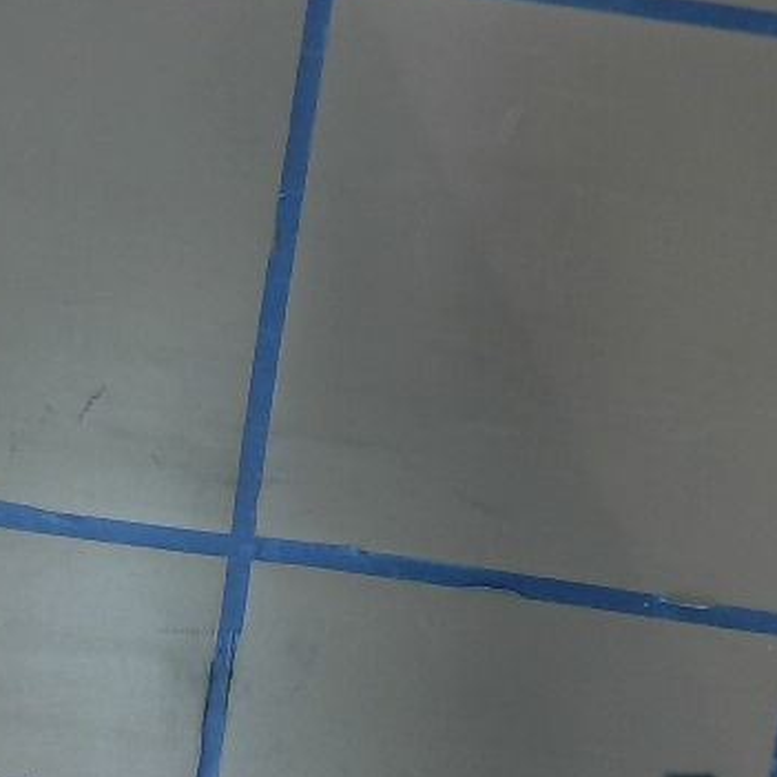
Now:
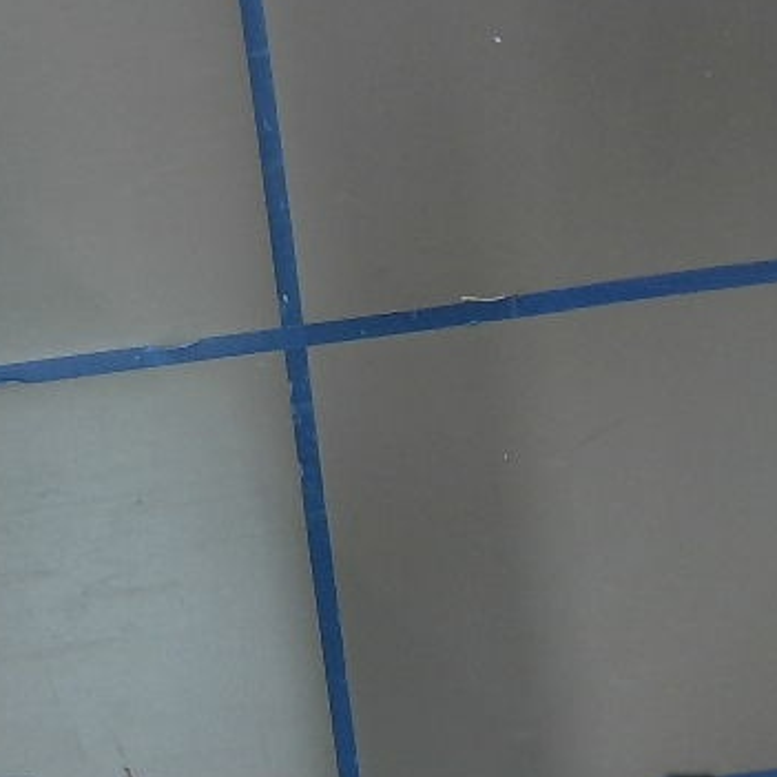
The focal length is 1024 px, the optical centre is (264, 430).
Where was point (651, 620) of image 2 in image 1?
out of view
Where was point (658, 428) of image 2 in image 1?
out of view
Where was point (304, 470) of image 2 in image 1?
[774, 765]
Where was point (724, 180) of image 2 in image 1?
out of view
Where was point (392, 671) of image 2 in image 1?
out of view
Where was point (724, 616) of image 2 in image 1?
out of view
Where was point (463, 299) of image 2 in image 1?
out of view
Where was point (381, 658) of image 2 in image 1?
out of view
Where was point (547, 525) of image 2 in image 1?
out of view
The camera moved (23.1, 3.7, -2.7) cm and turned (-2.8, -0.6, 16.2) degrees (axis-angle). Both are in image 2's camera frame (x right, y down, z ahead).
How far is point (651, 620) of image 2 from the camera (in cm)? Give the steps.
In image 1: out of view, so can't triangulate
Depth ≈ 47.4 cm
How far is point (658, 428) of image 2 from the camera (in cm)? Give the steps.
In image 1: out of view, so can't triangulate
Depth ≈ 46.2 cm
